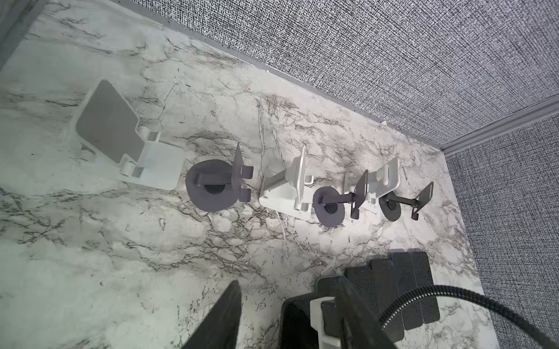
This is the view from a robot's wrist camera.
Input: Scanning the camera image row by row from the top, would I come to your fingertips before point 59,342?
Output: yes
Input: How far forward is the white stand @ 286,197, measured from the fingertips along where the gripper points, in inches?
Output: 10.1 inches
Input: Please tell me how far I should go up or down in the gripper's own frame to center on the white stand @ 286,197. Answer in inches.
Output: down: 4.3 inches
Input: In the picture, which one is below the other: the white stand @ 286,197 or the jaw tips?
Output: the jaw tips
